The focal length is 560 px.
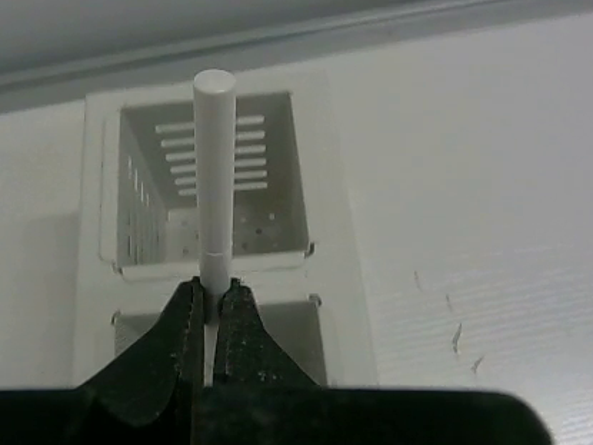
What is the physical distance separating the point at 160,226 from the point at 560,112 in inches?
10.93

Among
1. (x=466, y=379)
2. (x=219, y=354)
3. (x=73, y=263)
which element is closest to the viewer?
(x=219, y=354)

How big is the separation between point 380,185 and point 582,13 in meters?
0.213

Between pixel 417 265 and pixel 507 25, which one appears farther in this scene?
pixel 507 25

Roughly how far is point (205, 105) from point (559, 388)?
291mm

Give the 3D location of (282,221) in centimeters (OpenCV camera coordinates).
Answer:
(-0.9, -0.1, 32.6)

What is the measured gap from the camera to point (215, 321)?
122 mm

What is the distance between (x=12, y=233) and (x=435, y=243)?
270mm

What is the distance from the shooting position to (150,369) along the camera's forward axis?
0.086 meters

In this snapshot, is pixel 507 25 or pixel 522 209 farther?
pixel 507 25

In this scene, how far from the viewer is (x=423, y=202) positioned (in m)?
0.362

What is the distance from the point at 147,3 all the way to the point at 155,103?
0.721ft

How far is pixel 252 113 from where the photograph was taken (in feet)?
0.811

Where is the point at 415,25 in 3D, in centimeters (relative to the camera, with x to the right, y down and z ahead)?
(9.1, -15.2, 44.2)

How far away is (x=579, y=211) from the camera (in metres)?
0.360

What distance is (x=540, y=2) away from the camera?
450 millimetres

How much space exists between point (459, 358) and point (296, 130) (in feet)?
0.560

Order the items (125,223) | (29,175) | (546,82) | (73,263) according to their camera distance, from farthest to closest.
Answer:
1. (546,82)
2. (29,175)
3. (73,263)
4. (125,223)

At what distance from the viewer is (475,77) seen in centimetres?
40.4

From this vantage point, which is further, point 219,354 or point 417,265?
point 417,265

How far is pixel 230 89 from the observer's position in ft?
0.314

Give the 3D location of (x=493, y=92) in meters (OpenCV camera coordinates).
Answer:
(0.135, -0.090, 0.399)

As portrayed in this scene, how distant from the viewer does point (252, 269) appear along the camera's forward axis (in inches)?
7.98
